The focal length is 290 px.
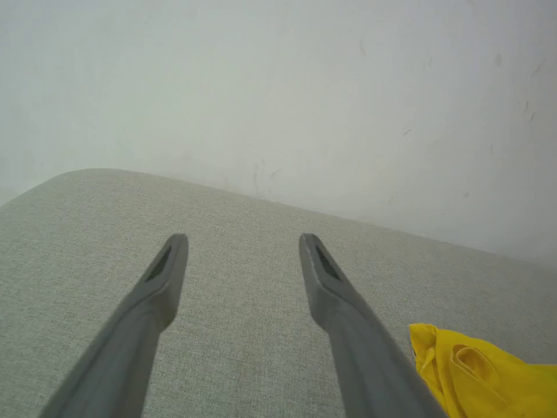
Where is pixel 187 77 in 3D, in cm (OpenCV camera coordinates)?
(-15.6, -22.6, 47.4)

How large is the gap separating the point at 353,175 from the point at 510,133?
255mm

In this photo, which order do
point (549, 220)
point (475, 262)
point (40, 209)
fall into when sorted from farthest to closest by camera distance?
1. point (549, 220)
2. point (475, 262)
3. point (40, 209)

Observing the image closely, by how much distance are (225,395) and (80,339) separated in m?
0.11

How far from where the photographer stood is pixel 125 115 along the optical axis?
1.695 ft

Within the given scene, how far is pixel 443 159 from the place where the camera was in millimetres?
516

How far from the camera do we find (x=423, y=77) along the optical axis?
0.45 meters

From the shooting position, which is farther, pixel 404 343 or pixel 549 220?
pixel 549 220

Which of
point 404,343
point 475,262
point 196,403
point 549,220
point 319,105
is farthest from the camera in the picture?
point 549,220

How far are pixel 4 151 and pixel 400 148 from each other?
82.2 cm

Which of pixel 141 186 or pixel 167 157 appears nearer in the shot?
pixel 141 186

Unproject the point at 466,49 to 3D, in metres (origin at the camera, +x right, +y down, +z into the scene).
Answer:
(0.275, -0.235, 0.428)

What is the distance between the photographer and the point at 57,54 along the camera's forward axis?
463mm

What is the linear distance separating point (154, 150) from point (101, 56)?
0.18 metres

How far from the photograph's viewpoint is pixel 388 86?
462mm

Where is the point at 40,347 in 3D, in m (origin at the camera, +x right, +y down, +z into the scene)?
(-0.161, 0.094, 0.179)

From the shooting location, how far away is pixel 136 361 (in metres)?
0.06

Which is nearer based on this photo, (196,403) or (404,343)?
(196,403)

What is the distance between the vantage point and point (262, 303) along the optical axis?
0.25 metres

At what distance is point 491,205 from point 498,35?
0.29m

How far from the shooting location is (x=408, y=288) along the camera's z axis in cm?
30.8

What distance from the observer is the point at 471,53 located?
430 millimetres

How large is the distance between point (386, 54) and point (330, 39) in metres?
0.09
